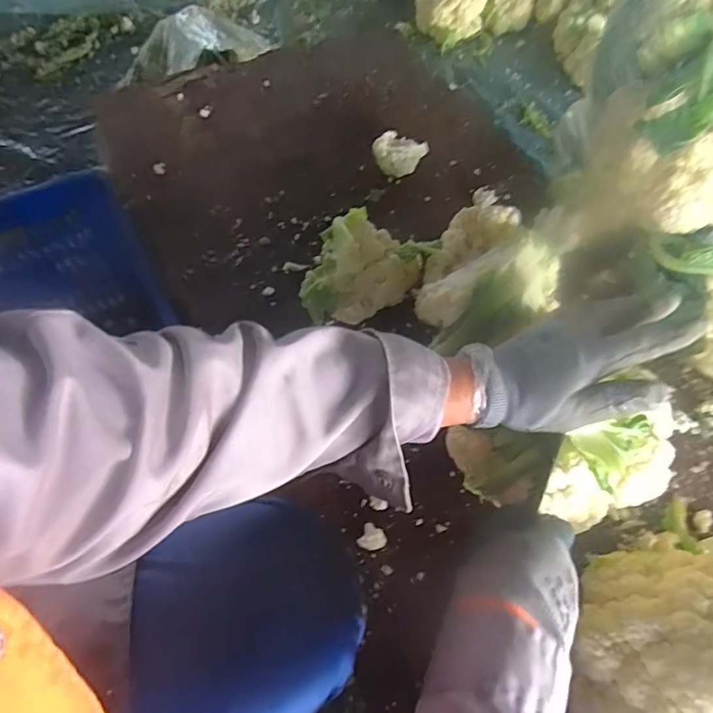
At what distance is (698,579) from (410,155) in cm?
54.7

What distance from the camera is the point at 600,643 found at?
0.38 m

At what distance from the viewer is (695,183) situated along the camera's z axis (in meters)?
0.44

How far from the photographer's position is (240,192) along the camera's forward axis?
675 millimetres

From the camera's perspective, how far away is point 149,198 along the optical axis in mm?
672

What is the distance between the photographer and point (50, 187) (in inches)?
28.53

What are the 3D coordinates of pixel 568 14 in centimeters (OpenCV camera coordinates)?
(47.1, -75.9, 115.3)

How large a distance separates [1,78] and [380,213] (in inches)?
42.91

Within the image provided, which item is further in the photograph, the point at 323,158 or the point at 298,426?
the point at 323,158

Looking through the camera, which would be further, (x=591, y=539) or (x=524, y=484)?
(x=591, y=539)

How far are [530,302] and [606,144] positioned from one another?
168 mm

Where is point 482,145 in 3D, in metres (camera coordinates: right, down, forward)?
(0.173, -0.291, 0.716)

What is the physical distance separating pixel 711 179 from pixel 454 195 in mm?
307

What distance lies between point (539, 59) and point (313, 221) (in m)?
0.90

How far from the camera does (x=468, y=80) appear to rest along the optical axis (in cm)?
117.1

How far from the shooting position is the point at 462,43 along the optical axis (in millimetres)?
1219

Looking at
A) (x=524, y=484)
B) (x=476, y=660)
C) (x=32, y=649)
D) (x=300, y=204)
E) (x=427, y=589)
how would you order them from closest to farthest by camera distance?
(x=32, y=649) → (x=476, y=660) → (x=524, y=484) → (x=427, y=589) → (x=300, y=204)

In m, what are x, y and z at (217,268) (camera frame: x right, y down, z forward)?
(-0.171, -0.108, 0.635)

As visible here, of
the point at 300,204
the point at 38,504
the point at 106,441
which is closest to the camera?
the point at 38,504

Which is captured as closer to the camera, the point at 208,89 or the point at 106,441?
the point at 106,441

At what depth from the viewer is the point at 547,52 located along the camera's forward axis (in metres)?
1.21

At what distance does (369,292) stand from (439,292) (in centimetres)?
8.4

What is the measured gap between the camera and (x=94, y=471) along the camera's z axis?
228mm
